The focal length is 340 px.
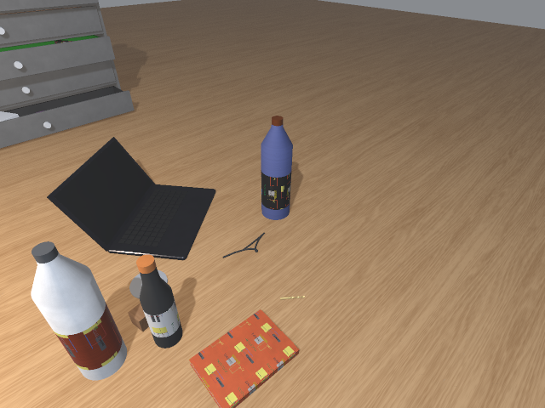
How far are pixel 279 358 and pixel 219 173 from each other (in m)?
0.74

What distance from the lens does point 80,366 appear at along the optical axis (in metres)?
0.63

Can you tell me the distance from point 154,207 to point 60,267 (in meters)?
0.56

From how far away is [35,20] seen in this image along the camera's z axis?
1.37 metres

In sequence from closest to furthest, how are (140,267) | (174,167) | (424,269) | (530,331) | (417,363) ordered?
(140,267), (417,363), (530,331), (424,269), (174,167)

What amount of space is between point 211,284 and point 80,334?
32.4 cm

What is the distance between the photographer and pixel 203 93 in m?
1.92

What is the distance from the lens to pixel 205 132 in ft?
5.00

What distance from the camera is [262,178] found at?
98.0cm

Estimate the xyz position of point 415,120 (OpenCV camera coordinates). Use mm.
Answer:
(695, -406, 1652)

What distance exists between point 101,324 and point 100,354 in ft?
0.22

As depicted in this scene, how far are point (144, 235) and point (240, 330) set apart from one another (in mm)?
421

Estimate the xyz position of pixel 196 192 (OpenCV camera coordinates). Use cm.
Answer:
(-25.3, -3.8, 113.3)

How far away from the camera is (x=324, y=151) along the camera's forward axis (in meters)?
1.39

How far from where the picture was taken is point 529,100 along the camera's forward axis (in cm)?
187.8

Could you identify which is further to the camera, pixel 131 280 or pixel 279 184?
pixel 279 184

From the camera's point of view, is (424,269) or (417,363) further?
(424,269)

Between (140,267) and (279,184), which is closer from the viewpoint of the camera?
(140,267)

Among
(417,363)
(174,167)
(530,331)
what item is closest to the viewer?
(417,363)

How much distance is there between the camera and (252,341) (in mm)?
705

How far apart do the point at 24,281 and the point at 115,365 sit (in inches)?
14.97

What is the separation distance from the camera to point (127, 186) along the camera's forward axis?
105.4 centimetres

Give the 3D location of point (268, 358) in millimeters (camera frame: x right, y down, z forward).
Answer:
(-8, 307, 676)
